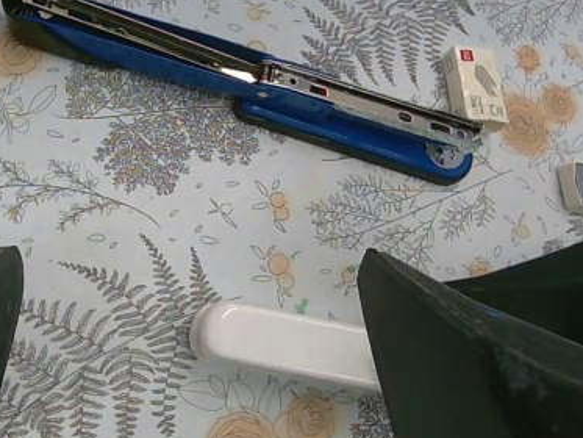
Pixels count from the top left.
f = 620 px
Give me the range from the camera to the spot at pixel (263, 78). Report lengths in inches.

It's 13.1 inches away.

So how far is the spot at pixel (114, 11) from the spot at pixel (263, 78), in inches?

Close to 3.4 inches.

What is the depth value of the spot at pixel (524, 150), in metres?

Looks like 0.437 metres.

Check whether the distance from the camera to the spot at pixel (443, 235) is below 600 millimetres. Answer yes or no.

Yes.

